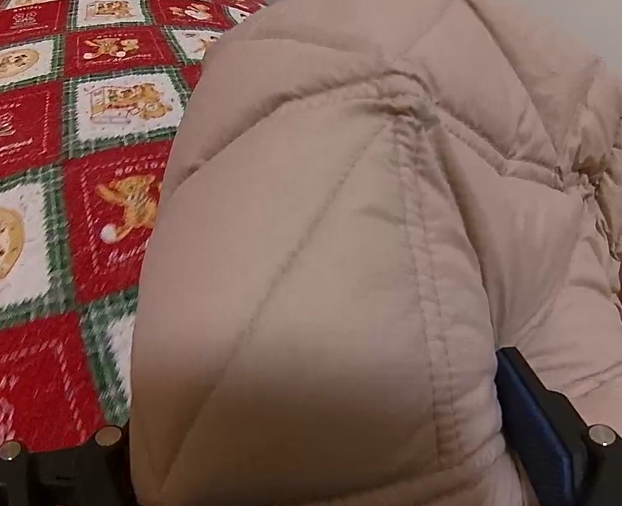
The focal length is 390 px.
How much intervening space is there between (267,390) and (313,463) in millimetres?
14

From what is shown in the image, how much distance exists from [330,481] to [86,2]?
49.0 centimetres

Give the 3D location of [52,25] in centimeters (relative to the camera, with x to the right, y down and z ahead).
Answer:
(-26.2, -21.7, 26.6)

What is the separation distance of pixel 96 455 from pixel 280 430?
0.141 feet

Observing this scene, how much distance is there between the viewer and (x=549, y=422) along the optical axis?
0.07 meters

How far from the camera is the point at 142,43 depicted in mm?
280

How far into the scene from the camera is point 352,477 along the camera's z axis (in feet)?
0.19

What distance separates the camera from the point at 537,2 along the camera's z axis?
2.383ft

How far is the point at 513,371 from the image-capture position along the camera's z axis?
83 millimetres

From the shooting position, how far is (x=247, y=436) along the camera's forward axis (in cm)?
5.8

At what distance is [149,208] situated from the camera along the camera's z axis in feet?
0.56

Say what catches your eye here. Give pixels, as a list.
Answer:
- beige quilted puffer jacket [379,225]

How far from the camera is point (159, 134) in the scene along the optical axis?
8.13 inches

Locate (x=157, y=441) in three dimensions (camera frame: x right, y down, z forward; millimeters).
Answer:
(-29, 35, 62)
